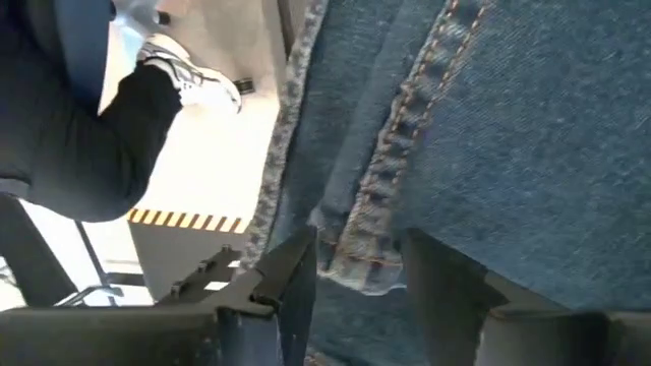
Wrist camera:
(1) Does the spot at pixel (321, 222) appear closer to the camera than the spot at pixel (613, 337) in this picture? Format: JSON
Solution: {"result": false}
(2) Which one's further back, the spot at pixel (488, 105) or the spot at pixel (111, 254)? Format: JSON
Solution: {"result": "spot at pixel (111, 254)"}
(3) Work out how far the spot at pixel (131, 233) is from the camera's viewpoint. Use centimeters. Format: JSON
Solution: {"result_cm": 128.2}
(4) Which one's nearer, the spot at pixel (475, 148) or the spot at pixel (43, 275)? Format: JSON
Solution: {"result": "spot at pixel (475, 148)"}
